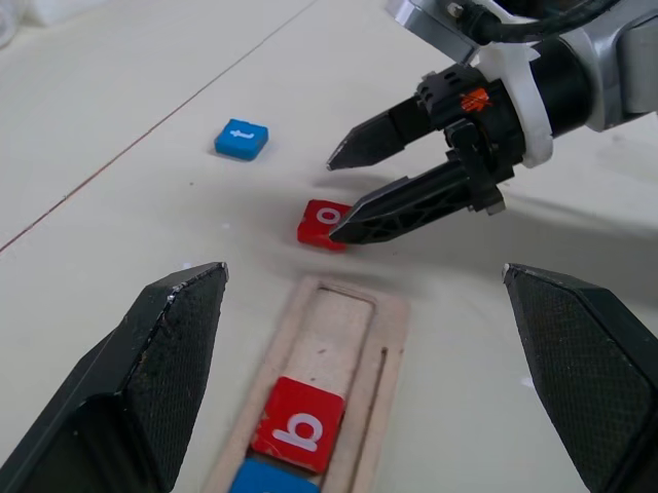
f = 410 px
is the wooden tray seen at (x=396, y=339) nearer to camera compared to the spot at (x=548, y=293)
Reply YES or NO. NO
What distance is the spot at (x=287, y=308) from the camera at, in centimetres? 21 centimetres
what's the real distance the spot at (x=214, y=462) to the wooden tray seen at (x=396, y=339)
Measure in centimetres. 9 centimetres
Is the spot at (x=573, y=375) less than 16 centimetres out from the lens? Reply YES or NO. YES
